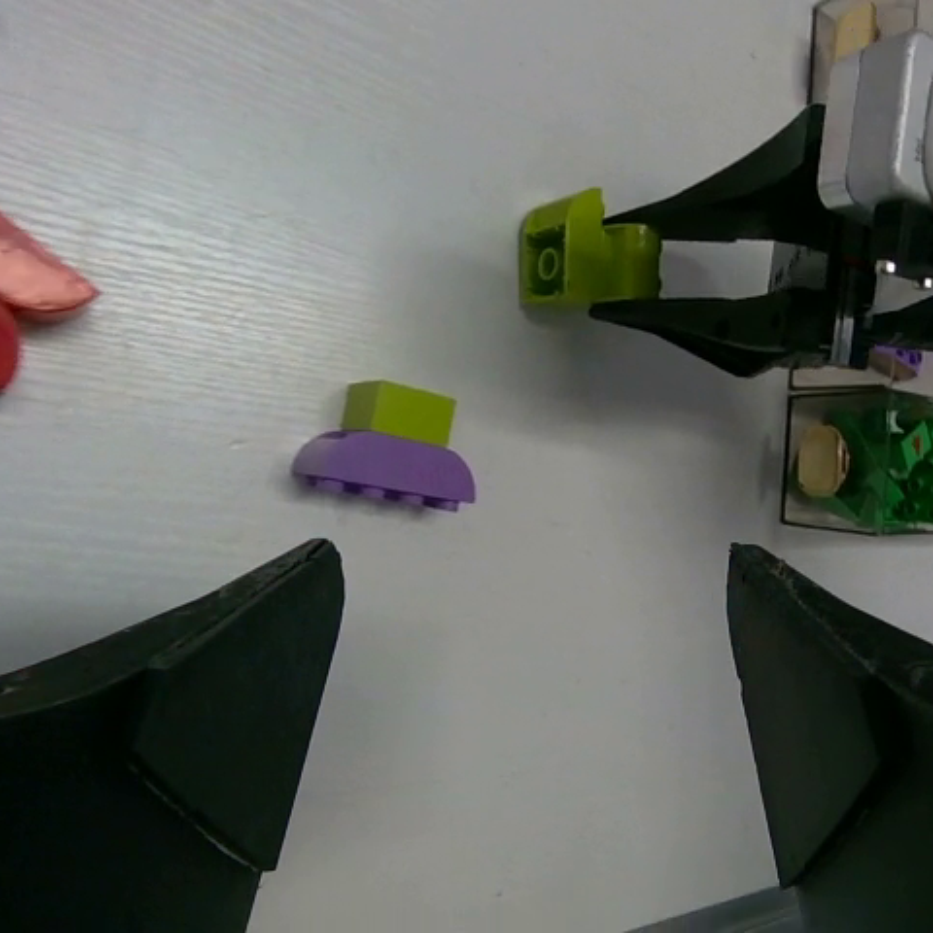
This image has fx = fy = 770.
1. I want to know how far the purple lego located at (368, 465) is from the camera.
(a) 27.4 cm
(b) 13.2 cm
a
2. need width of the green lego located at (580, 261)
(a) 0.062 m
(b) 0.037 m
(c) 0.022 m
a
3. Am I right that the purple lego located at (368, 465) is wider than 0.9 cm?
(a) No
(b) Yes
b
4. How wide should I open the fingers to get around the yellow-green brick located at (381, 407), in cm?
1.9 cm
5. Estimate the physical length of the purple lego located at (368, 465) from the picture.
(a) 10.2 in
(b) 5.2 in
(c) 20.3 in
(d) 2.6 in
d
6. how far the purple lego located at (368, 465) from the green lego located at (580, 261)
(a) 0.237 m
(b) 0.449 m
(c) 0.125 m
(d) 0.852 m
c
